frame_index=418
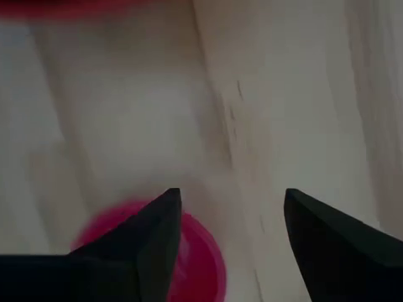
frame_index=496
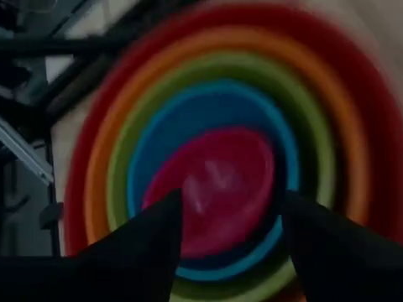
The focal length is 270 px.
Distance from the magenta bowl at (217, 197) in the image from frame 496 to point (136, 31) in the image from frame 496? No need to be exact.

28 cm

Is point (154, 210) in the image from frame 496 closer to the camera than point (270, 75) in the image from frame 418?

yes

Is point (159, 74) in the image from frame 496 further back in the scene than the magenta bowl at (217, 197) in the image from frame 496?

yes

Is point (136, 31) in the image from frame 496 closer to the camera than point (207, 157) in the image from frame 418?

no

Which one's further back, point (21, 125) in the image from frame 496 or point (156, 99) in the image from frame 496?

point (21, 125) in the image from frame 496

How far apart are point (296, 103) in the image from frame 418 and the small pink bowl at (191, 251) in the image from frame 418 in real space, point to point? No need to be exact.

15 cm

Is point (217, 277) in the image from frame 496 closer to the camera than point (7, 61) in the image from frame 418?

yes

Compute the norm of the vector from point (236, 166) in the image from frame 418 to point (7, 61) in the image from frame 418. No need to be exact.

22 cm

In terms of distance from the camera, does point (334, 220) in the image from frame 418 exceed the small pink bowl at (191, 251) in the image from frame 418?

no

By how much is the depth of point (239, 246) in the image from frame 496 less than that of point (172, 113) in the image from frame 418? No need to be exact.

5 cm

